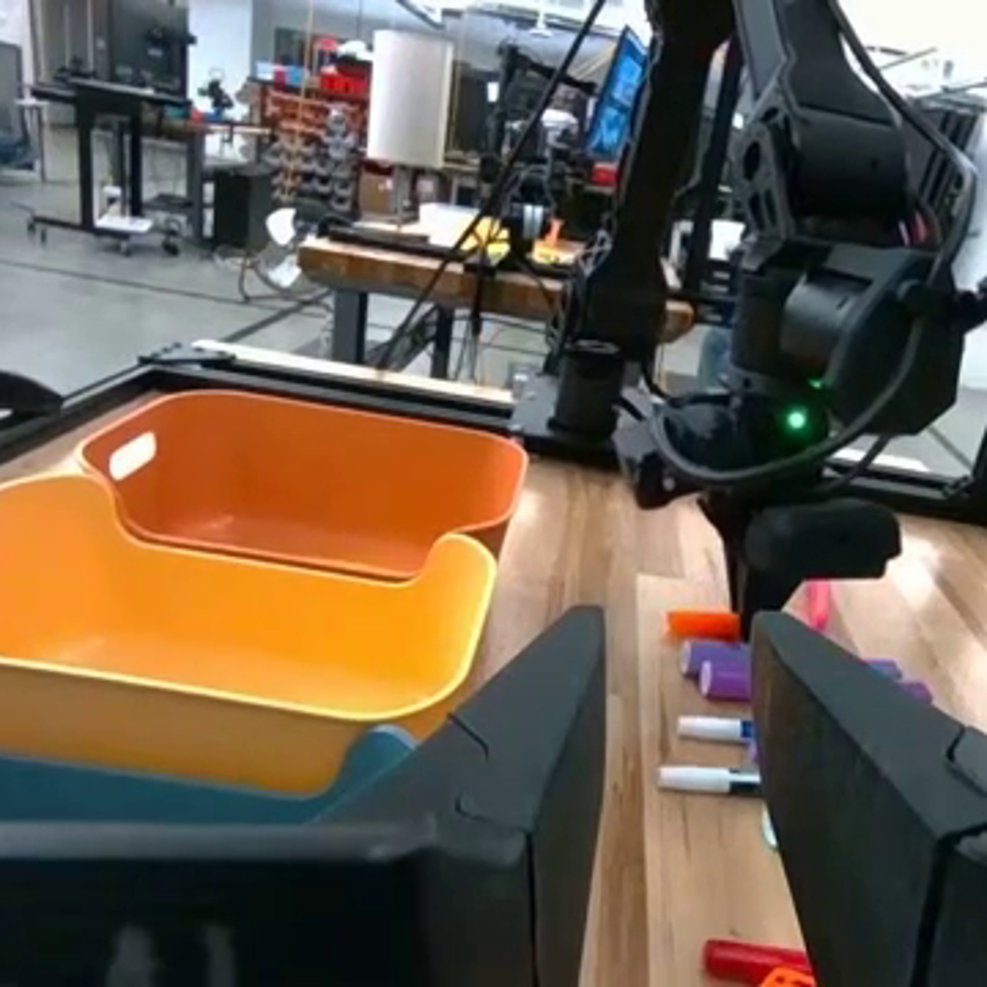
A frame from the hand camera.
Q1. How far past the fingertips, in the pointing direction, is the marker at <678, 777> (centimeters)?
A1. 23.7cm

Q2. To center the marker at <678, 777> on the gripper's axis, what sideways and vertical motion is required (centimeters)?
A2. right: 1.7cm, down: 19.9cm

